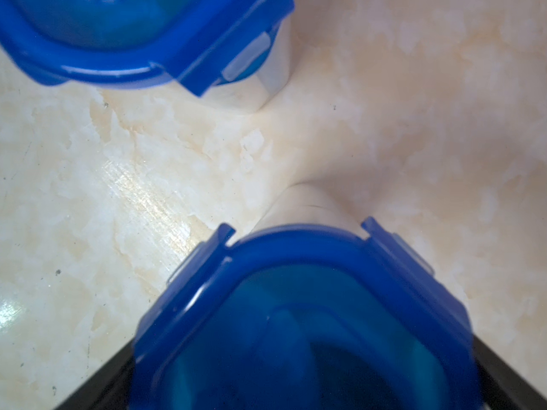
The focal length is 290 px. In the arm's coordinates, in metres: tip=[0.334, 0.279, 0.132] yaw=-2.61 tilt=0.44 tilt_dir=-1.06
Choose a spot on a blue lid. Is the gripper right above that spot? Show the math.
Blue lid: pixel (119, 5)
Where the gripper would land: (302, 237)
Error right in the picture ≈ -0.044 m
Error up in the picture ≈ 0.086 m
Picture right, in the arm's axes = (cos(yaw), sin(yaw)) = (cos(-2.61), sin(-2.61)) = (-0.862, -0.507)
Picture up, in the arm's axes = (-sin(yaw), cos(yaw)) = (0.507, -0.862)
Move = error right × picture right + error up × picture up = -0.044 × (-0.862, -0.507) + 0.086 × (0.507, -0.862) = (0.082, -0.052) m
Goal = tip + move = (0.334, 0.279) + (0.082, -0.052) = (0.416, 0.227) m
Length of the move = √(0.082² + (-0.052)²) = 0.097 m
Lined up (within 0.02 m)? 0.097 ≥ 0.02, so no
